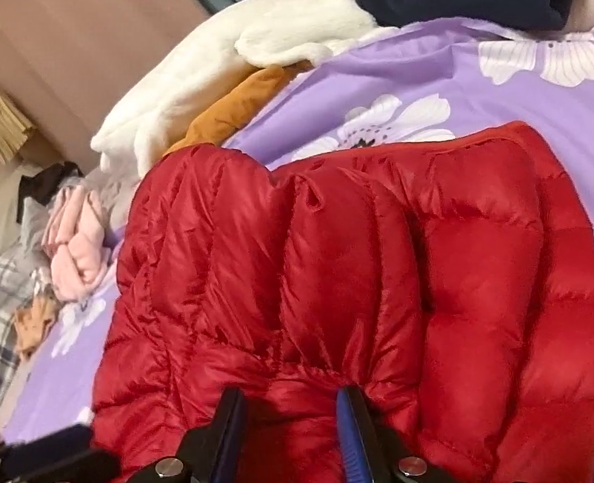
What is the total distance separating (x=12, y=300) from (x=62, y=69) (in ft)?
3.362

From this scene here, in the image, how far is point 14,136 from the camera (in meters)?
1.317

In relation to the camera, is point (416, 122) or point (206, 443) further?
point (416, 122)

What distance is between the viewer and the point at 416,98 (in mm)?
424

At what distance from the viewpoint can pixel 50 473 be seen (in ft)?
0.344

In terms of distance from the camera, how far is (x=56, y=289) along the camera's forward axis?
2.400 feet

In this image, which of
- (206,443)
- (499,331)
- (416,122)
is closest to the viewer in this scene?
(206,443)

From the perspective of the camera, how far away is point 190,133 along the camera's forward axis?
0.575 m

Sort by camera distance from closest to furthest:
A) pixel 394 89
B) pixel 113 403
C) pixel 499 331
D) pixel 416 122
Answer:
pixel 499 331, pixel 113 403, pixel 416 122, pixel 394 89

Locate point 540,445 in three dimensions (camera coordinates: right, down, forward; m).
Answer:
(0.081, 0.063, 0.089)

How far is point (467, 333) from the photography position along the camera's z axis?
0.386 feet

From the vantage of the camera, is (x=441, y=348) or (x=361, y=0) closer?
(x=441, y=348)

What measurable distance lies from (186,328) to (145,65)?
1.481 m

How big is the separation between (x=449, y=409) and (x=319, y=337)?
0.167 ft

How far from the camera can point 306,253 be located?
127 mm

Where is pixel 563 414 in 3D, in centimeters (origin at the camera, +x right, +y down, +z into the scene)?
(9.2, 5.5, 9.3)

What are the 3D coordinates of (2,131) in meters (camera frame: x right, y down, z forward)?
(-1.373, -0.589, 1.309)

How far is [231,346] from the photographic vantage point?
0.408 feet

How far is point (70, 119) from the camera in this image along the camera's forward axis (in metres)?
1.446

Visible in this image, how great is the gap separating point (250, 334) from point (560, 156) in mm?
242

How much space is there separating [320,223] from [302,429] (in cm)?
7.0

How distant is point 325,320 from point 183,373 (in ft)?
0.181

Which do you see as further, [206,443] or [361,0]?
[361,0]
